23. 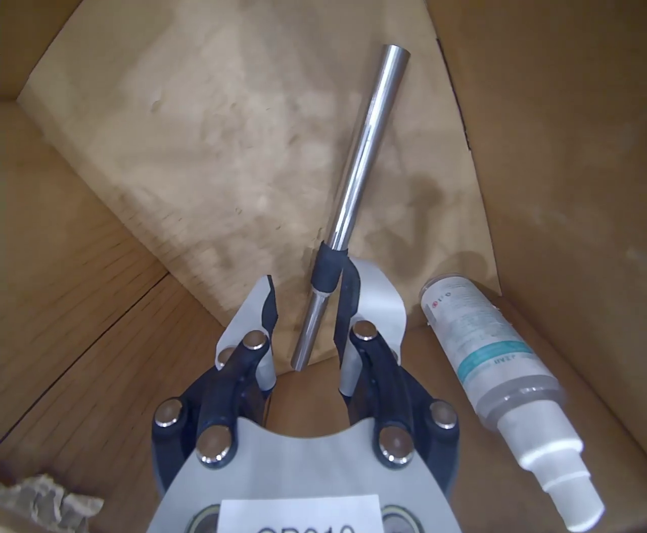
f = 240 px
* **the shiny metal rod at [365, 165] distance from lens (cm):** 14
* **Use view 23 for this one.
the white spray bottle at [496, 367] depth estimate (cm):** 12
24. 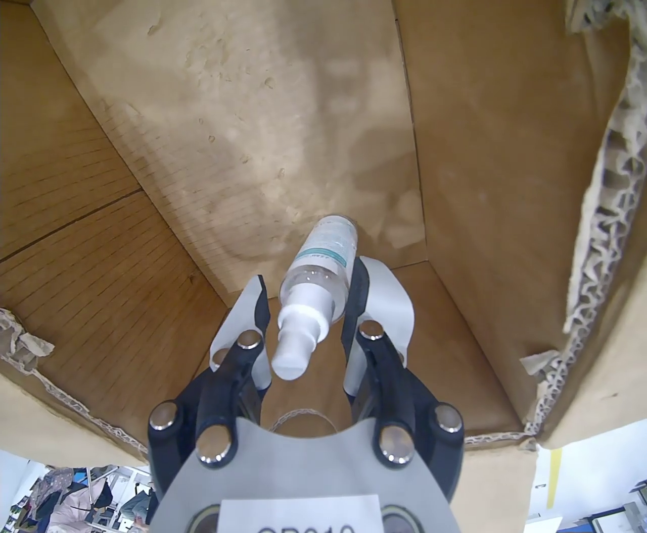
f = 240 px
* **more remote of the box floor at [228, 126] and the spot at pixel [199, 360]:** spot at pixel [199, 360]
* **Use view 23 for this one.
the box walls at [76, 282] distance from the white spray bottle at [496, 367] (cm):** 23
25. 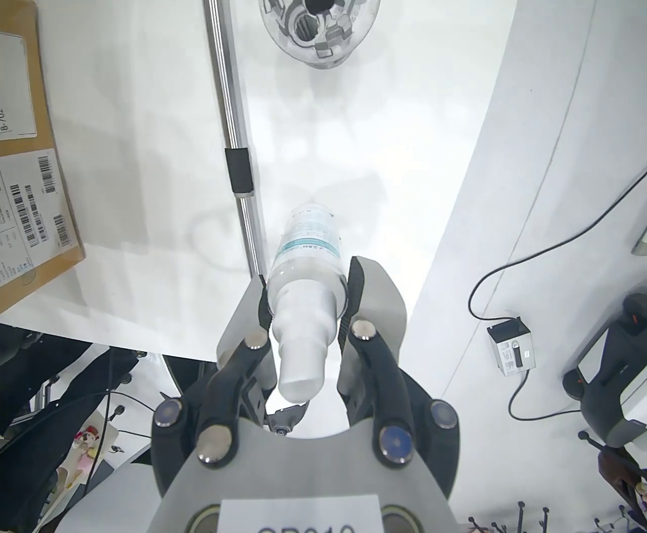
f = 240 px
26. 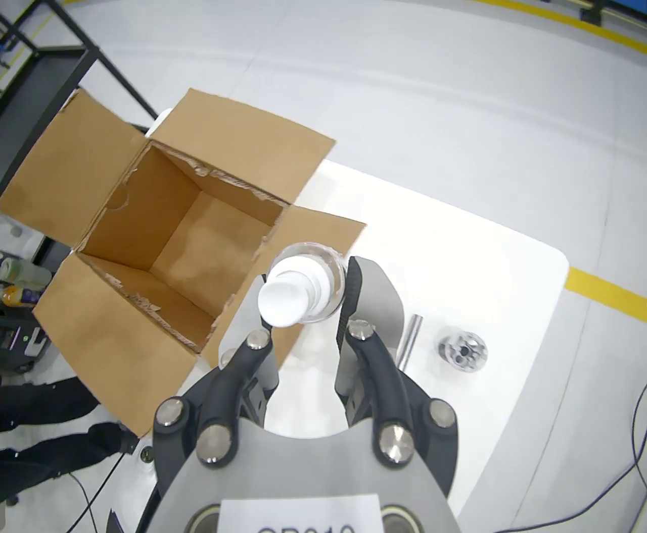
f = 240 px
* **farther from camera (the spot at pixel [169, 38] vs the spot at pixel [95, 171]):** spot at pixel [169, 38]
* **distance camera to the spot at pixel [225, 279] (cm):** 49
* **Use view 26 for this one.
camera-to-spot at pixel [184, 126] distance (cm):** 41
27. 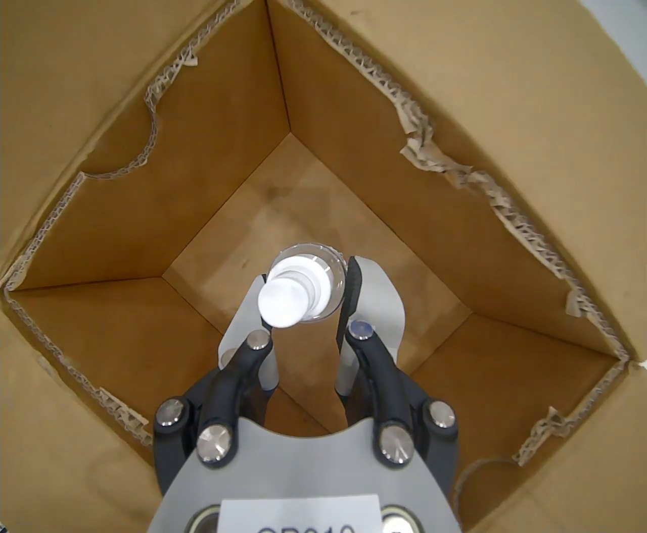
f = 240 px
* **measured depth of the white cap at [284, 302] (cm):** 8
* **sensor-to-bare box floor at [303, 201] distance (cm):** 28
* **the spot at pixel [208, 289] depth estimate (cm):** 28
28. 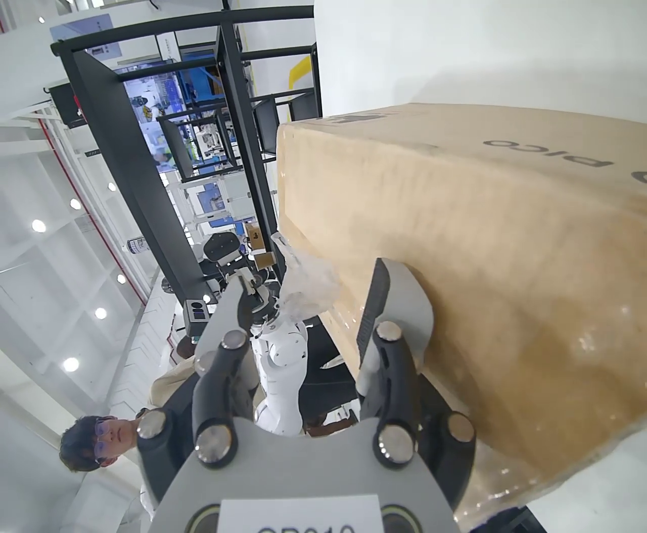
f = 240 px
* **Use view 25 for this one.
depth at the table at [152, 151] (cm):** 21
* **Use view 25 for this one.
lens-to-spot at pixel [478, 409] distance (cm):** 116
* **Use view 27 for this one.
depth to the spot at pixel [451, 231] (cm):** 18
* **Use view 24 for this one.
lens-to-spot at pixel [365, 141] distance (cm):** 18
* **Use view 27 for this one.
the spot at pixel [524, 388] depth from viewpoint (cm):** 17
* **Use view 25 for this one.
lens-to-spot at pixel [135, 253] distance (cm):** 26
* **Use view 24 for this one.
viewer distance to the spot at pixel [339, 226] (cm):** 19
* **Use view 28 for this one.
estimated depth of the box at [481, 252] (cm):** 7
